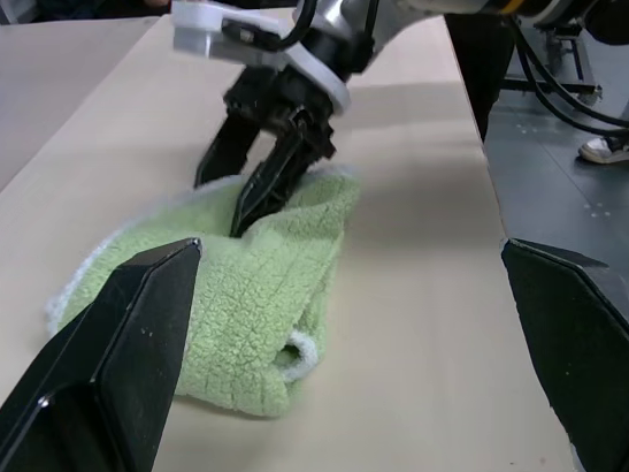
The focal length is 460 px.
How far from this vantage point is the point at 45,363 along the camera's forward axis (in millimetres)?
62

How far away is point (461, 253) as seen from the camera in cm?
29.4

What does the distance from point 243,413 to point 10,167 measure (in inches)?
14.17

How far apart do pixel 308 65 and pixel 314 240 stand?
0.10 metres

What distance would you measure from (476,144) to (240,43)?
22.2 cm

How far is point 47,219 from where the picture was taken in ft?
1.16

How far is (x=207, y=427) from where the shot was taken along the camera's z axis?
0.709 ft

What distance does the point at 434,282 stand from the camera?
0.28 metres

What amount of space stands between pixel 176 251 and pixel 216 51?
20.1 centimetres

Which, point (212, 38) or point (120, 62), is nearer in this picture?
point (212, 38)

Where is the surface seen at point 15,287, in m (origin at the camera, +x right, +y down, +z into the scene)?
(-0.200, 0.034, 0.303)

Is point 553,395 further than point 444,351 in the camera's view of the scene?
No

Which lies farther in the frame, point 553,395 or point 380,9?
point 380,9

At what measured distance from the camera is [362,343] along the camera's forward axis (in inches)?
9.78

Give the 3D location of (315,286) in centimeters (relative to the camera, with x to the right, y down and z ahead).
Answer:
(0.1, 2.6, 24.2)

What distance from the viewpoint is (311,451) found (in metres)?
0.21

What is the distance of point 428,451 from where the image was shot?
8.26 inches
